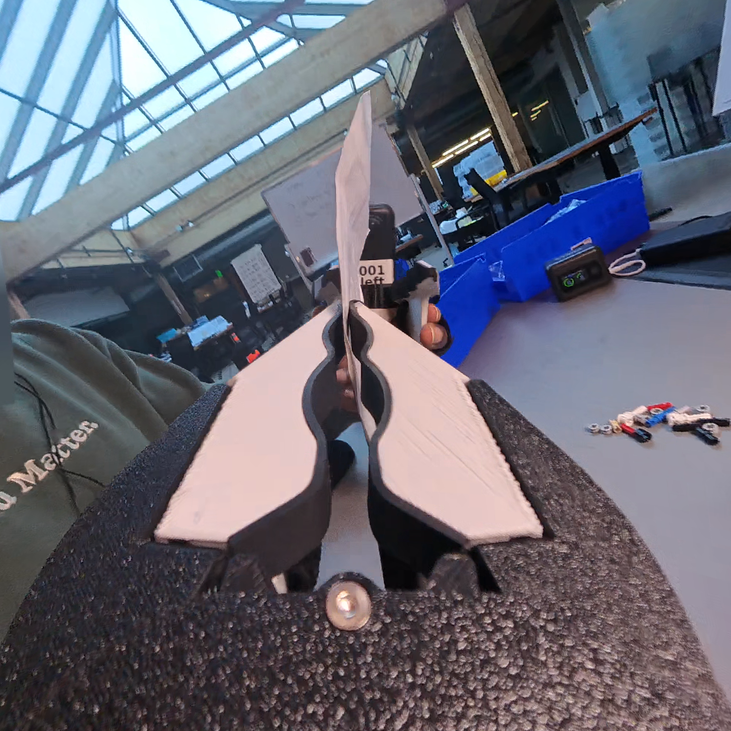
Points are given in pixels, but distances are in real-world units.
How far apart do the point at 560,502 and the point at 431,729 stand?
41 millimetres

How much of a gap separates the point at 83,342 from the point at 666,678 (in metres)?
0.478

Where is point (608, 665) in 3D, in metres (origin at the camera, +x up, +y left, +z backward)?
(-0.034, -0.028, -0.049)

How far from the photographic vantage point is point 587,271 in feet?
1.917

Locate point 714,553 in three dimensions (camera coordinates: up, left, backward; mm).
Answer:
(-93, -173, -212)

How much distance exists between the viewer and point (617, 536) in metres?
0.067

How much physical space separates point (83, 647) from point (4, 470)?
0.887 ft

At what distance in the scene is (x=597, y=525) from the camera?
6.8cm

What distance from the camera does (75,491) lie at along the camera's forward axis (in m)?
0.268

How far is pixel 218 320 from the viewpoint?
15.612 feet

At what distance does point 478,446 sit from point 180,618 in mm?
57

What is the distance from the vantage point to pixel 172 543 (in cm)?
6.4

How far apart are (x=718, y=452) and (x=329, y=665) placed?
309mm

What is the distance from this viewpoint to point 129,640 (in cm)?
4.9

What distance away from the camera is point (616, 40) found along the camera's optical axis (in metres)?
4.694

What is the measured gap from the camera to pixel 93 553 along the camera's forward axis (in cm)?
6.1

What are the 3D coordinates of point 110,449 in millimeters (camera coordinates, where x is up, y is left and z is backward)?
(-64, 200, -313)

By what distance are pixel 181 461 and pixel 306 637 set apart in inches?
1.60
